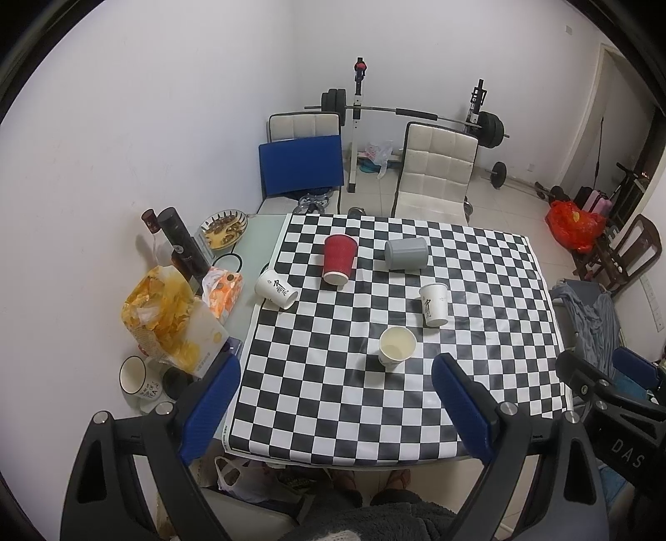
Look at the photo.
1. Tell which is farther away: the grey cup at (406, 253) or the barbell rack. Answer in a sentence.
Of the grey cup at (406, 253) and the barbell rack, the more remote from the camera is the barbell rack.
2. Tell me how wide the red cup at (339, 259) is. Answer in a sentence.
A gripper closing on the red cup at (339, 259) needs an opening of about 8.0 cm.
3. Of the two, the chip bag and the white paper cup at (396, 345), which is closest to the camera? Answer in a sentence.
In the comparison between the chip bag and the white paper cup at (396, 345), the closer to the camera is the chip bag.
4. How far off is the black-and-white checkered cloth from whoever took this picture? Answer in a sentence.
The black-and-white checkered cloth is at a depth of 52.2 cm.
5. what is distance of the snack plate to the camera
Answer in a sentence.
In this image, the depth of the snack plate is roughly 80.8 cm.
